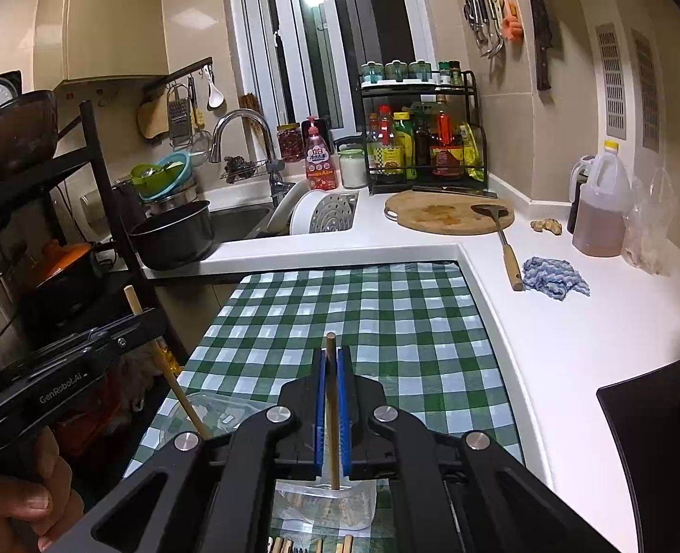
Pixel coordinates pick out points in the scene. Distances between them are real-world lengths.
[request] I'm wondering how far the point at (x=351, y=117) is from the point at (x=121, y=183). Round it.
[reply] 88 centimeters or so.
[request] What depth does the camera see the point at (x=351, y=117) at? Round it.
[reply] About 106 centimeters from the camera.
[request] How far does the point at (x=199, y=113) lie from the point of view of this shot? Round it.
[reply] I'd say 100 centimeters.
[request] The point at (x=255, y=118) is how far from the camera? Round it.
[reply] Roughly 85 centimeters from the viewpoint.
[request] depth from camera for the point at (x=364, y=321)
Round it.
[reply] Around 48 centimeters.
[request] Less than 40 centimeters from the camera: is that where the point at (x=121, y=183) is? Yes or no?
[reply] no
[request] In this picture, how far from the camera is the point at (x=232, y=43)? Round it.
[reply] 87 centimeters, roughly.
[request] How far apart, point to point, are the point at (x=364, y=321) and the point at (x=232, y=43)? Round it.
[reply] About 119 centimeters apart.
